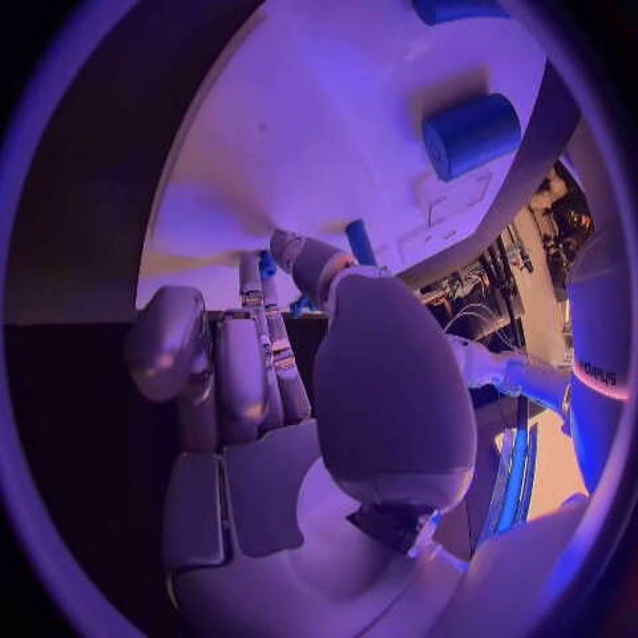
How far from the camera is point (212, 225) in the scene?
0.093 m

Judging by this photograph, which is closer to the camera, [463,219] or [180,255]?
[180,255]

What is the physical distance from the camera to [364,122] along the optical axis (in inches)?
2.71

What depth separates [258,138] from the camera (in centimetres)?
6.2

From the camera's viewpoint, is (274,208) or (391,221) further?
(391,221)

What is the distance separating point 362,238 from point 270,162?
78mm

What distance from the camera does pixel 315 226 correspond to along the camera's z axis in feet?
0.449

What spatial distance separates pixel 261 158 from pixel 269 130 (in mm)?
13

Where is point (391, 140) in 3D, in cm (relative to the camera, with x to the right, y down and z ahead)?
(4.6, -8.5, 8.0)

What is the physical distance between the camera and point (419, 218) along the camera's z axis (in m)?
0.163

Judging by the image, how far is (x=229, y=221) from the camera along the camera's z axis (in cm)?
9.8

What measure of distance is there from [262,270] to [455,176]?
134 millimetres

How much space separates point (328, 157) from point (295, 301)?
210 mm

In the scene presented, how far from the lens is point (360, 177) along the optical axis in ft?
0.338

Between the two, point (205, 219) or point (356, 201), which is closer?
point (205, 219)

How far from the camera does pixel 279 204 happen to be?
103 mm

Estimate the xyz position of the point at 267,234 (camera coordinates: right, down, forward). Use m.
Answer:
(-0.035, -0.050, 0.125)

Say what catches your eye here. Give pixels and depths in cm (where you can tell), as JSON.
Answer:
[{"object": "blue cylinder", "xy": [473, 133]}, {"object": "peg", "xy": [360, 239], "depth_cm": 12.6}]
